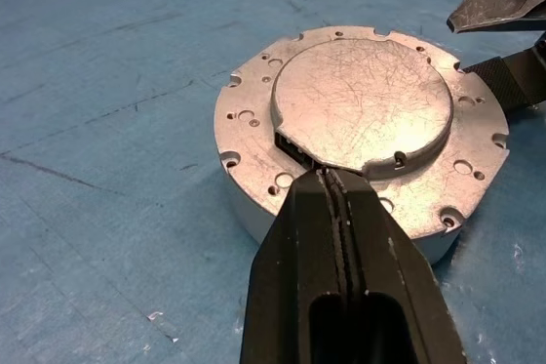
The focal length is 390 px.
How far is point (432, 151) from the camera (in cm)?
11.3
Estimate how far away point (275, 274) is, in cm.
6.3
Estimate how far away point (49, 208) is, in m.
0.139
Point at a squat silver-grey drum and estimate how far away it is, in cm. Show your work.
Position in the image: (383, 106)
Opposite edges: (215, 122), (505, 157)
Size in the image = sqrt((505 - 215)^2 + (157 - 122)^2) = 292 px
Real size ≈ 9.1 cm
Distance = focal length * real size / size in the image = 390 * 9.1 / 292 = 12.2 cm
